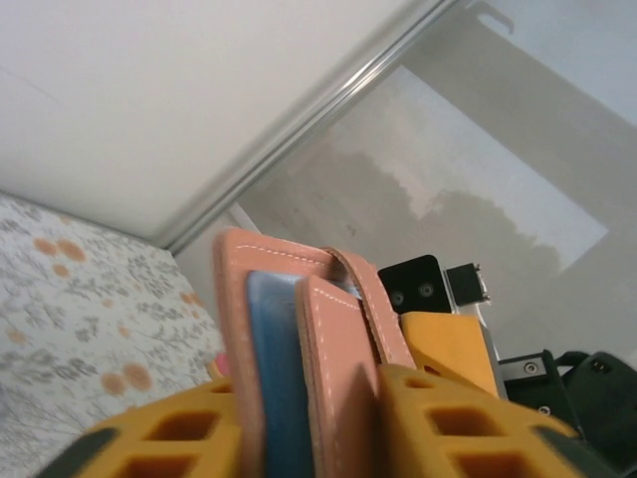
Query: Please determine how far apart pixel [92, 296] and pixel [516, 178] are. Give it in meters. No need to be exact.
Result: approx. 0.72 m
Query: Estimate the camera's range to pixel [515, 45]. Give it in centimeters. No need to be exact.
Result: approx. 79 cm
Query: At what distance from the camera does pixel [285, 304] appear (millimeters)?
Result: approx. 79 mm
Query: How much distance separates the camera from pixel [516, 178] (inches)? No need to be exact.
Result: approx. 29 in
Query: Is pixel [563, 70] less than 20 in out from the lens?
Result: no
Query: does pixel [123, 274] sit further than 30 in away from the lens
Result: no
